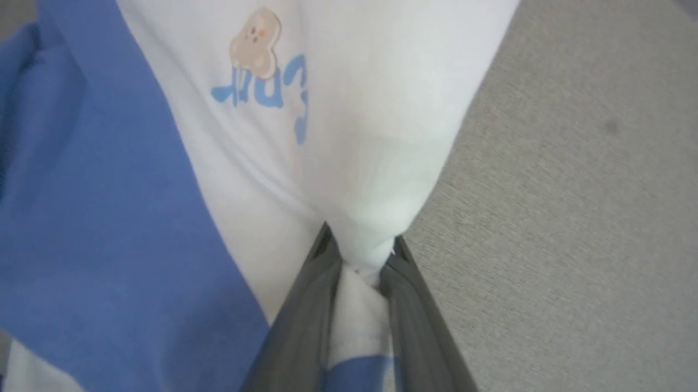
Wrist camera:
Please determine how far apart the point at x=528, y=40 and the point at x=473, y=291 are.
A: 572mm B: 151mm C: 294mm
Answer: B
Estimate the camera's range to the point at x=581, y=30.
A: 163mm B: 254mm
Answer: A
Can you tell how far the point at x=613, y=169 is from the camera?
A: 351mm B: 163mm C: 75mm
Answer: B
